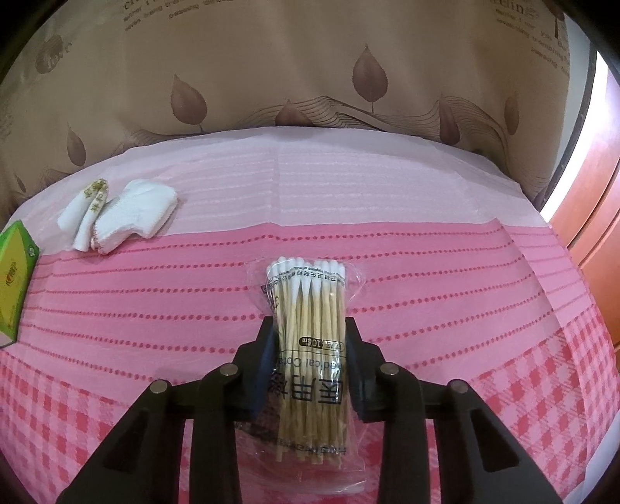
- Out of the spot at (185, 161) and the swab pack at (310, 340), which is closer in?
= swab pack at (310, 340)
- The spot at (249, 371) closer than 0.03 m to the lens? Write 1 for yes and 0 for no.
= 0
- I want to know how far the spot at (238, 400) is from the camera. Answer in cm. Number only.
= 6.6
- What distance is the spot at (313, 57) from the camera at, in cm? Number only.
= 21.8
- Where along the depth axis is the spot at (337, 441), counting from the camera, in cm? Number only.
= 7.8
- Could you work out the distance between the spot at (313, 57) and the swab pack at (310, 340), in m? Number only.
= 0.316
